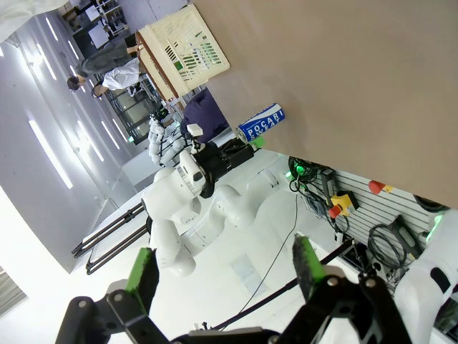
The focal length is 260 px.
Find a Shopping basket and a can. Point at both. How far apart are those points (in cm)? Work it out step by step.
Shopping basket: pixel (184, 45), depth: about 72.1 cm
Can: pixel (262, 122), depth: about 66.1 cm
Offset across the image: about 35.0 cm
Depth offset = 72.1 - 66.1 = 6.0 cm
Distance = sqrt(offset across the image^2 + depth offset^2) = sqrt(35.0^2 + 6.0^2) = 35.5 cm
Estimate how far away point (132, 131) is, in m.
6.84
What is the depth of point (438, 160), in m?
0.30
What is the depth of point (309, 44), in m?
0.41
